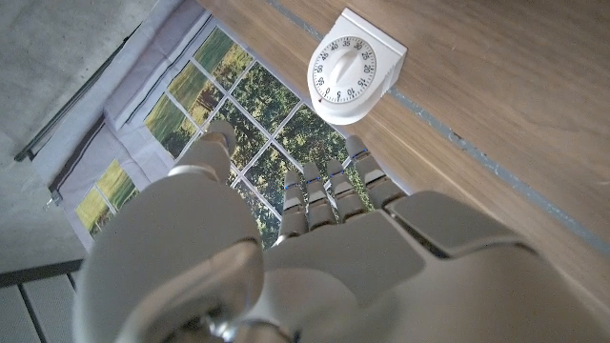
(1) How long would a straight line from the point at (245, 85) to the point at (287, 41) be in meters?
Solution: 0.253 meters
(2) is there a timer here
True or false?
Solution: true
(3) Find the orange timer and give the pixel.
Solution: I can't see the orange timer here.
